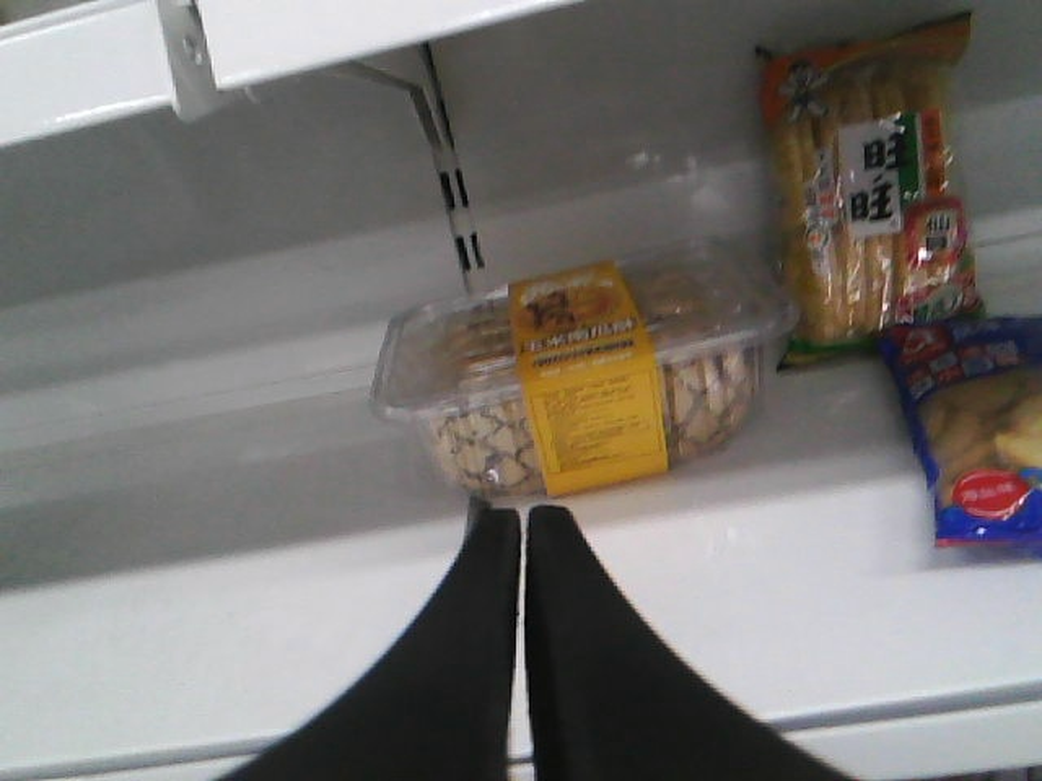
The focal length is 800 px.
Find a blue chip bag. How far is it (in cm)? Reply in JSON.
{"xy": [967, 378], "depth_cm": 43.6}
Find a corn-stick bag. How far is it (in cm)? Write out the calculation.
Position in the image: (876, 256)
Opposite edges: (864, 43), (888, 325)
Size in pixels = √((888 - 864)² + (325 - 43)²) = 283 px
Real size ≈ 18.3 cm
Depth = focal length × real size / size in pixels = 800 × 18.3 / 283 = 51.7 cm
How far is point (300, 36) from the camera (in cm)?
19.3
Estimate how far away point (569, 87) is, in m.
0.567
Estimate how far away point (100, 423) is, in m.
0.725
